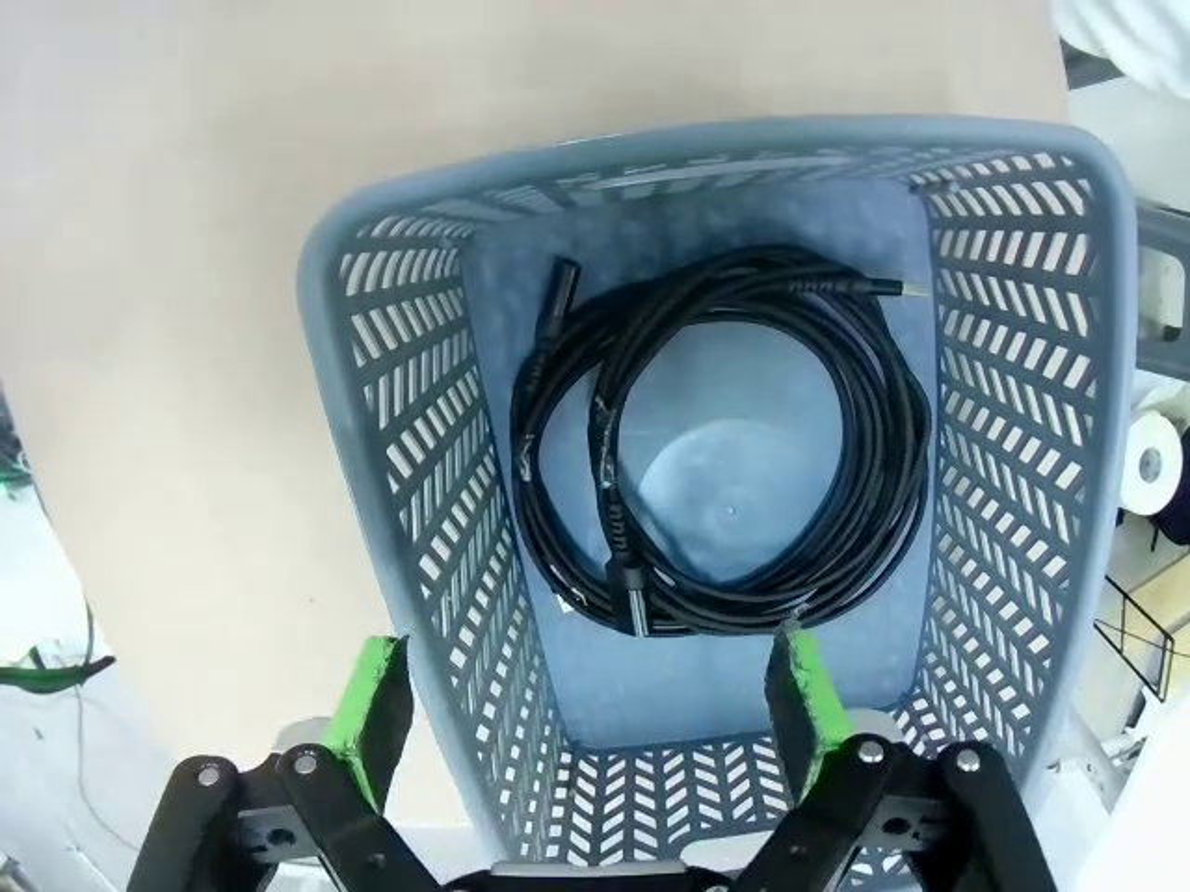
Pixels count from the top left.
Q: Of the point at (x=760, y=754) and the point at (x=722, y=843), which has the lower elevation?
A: point at (x=760, y=754)
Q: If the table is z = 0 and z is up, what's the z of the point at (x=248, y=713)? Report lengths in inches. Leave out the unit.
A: 0.0
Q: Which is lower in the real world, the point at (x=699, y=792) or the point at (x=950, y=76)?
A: point at (x=950, y=76)
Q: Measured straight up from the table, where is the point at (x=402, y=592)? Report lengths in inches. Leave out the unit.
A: 4.8
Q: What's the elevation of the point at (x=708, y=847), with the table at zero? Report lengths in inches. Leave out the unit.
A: 3.0
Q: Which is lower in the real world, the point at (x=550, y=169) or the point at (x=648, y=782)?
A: point at (x=648, y=782)
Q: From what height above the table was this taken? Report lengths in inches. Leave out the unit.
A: 10.9
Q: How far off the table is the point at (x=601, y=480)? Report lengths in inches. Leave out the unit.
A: 0.6
